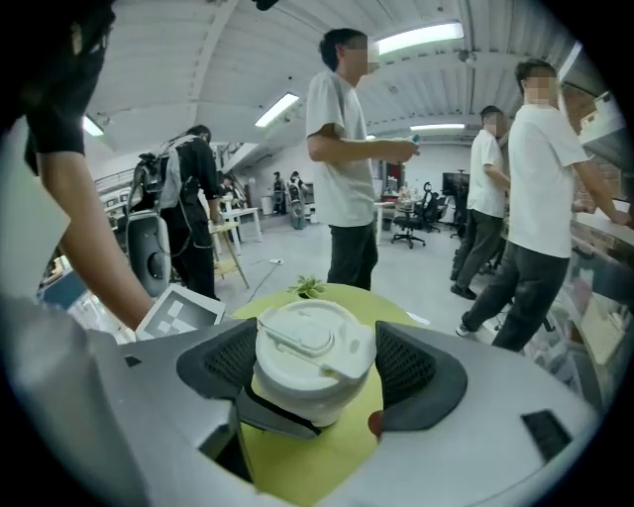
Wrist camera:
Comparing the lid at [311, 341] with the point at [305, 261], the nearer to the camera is the lid at [311, 341].
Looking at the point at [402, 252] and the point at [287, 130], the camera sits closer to the point at [402, 252].
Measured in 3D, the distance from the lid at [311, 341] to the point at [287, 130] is 4.77 m.
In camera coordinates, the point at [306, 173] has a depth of 4.54 m.
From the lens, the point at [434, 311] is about 1.10 m away.
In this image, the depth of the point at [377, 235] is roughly 2.61 m.
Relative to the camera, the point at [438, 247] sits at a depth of 2.44 m.
